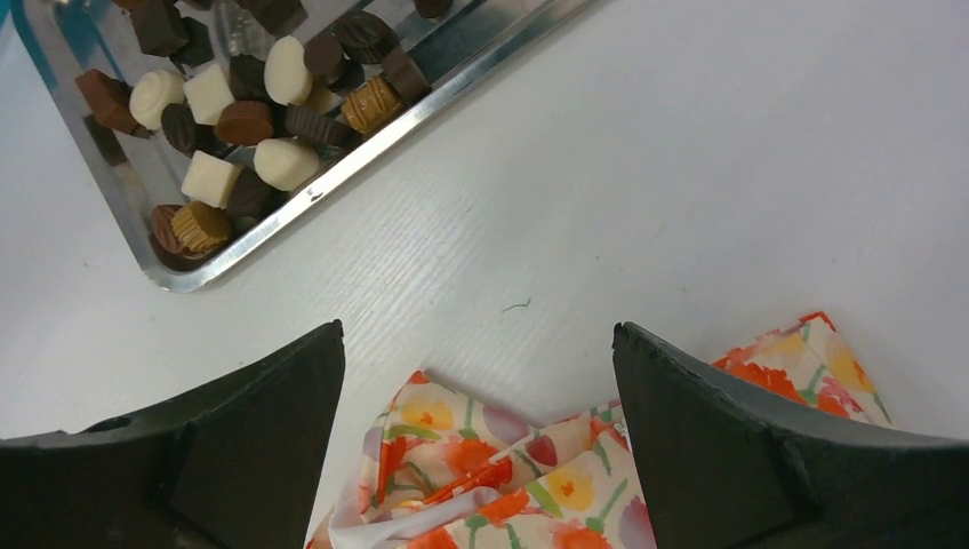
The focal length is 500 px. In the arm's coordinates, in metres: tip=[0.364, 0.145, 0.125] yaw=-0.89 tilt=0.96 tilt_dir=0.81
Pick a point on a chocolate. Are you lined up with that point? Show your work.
Chocolate: pixel (368, 39)
Where the gripper would land if it went straight down: (521, 319)
Gap right in the image ≈ -0.079 m
Gap up in the image ≈ 0.153 m
Image right, in the arm's axes = (cos(yaw), sin(yaw)) = (cos(-0.89), sin(-0.89)) = (0.629, -0.777)
Image up, in the arm's axes = (-sin(yaw), cos(yaw)) = (0.777, 0.629)
Move = gap right · image right + gap up · image up = -0.079 · (0.629, -0.777) + 0.153 · (0.777, 0.629) = (0.069, 0.158) m
New position = tip + move = (0.364, 0.145) + (0.069, 0.158) = (0.433, 0.303) m
Length of the move = √(0.069² + 0.158²) = 0.172 m
Lined up (within 0.02 m)? 0.172 ≥ 0.02, so no
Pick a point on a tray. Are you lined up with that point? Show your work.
Tray: pixel (75, 31)
Where the gripper would land if it went straight down: (521, 319)
Gap right in the image ≈ -0.299 m
Gap up in the image ≈ 0.193 m
Image right, in the arm's axes = (cos(yaw), sin(yaw)) = (cos(-0.89), sin(-0.89)) = (0.629, -0.777)
Image up, in the arm's axes = (-sin(yaw), cos(yaw)) = (0.777, 0.629)
Move = gap right · image right + gap up · image up = -0.299 · (0.629, -0.777) + 0.193 · (0.777, 0.629) = (-0.038, 0.354) m
New position = tip + move = (0.364, 0.145) + (-0.038, 0.354) = (0.326, 0.499) m
Length of the move = √((-0.038)² + 0.354²) = 0.356 m
Lined up (within 0.02 m)? 0.356 ≥ 0.02, so no
